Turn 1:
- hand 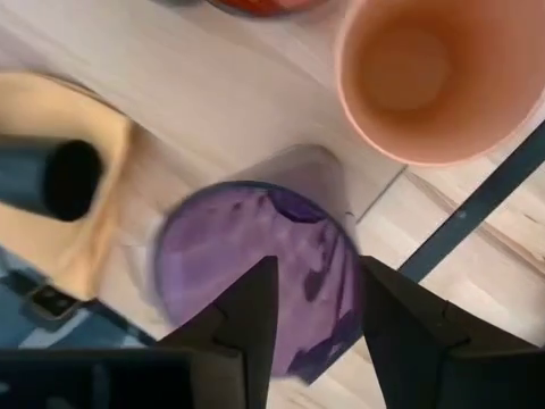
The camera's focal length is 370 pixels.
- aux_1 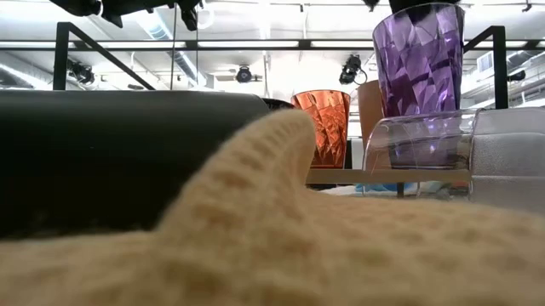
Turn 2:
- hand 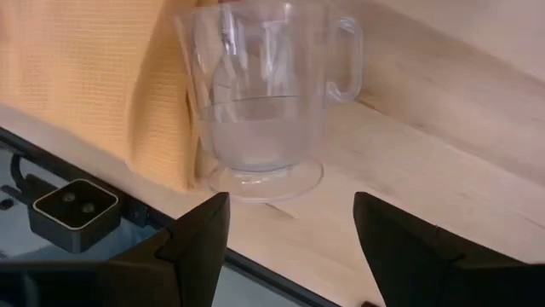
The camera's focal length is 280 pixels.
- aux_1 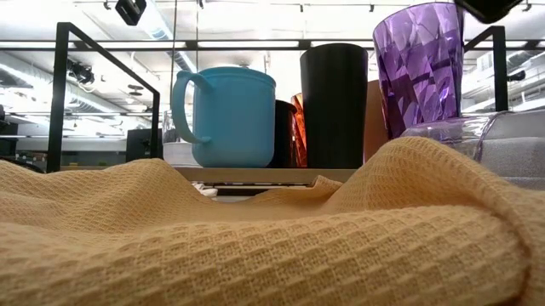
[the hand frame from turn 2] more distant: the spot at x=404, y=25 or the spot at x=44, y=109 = the spot at x=44, y=109
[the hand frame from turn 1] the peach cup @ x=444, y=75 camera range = 24.9 centimetres
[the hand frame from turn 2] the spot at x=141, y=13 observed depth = 17.4 centimetres
